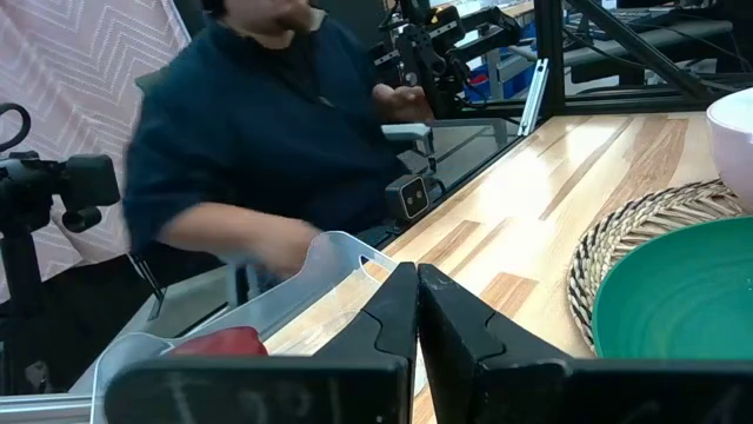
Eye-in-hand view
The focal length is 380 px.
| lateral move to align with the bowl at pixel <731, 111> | 31.1 cm to the right |
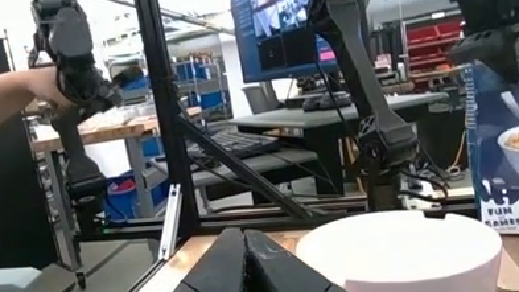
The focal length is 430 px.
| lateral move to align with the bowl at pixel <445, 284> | 18.2 cm to the right |
